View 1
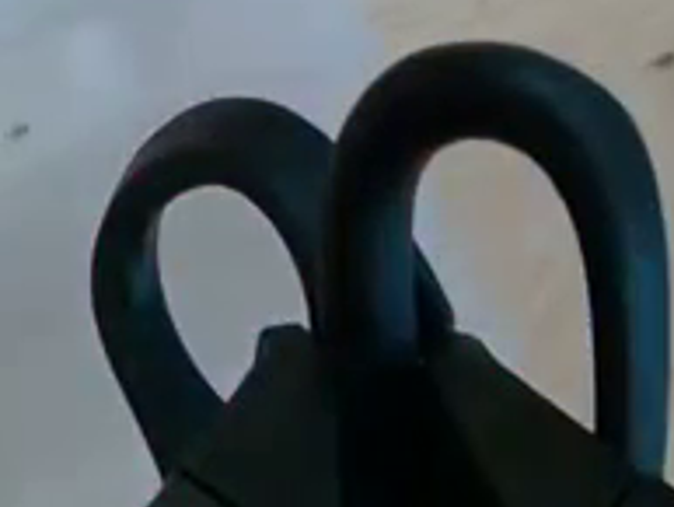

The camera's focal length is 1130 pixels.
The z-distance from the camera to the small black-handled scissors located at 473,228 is 0.23 m.
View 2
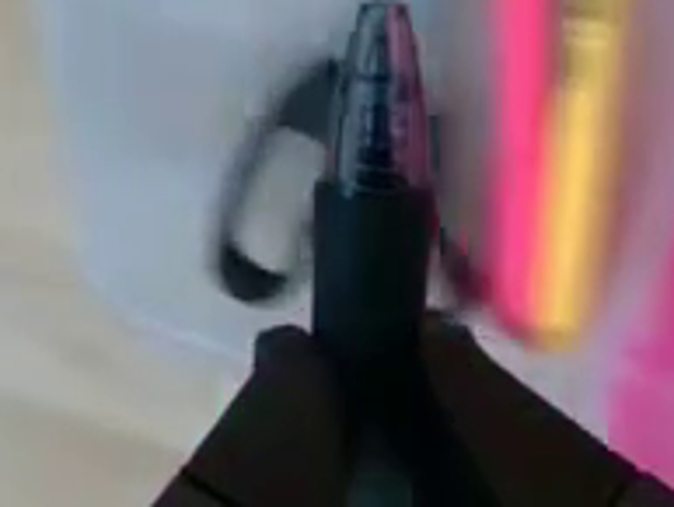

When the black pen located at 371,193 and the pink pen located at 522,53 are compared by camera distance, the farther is the pink pen.
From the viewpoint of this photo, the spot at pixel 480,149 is 0.25 m away.
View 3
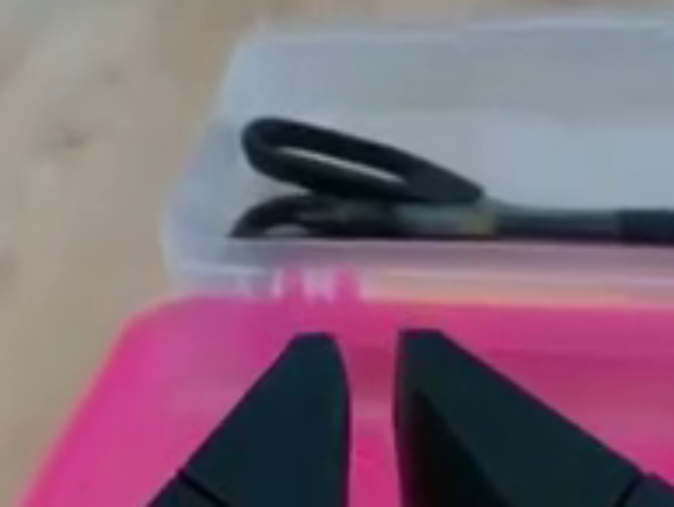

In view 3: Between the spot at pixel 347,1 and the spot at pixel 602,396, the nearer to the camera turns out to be the spot at pixel 602,396.
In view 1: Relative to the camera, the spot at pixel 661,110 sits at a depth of 0.26 m.
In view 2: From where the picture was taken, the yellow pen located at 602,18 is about 0.21 m away.
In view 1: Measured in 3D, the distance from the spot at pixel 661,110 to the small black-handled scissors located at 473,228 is 0.06 m.
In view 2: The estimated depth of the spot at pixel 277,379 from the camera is 0.09 m.
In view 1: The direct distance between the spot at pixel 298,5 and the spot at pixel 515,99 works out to 0.12 m.
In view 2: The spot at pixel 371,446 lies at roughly 0.10 m from the camera.
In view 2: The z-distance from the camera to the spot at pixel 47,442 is 0.45 m.
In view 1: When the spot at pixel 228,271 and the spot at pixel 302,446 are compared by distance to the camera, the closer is the spot at pixel 302,446.
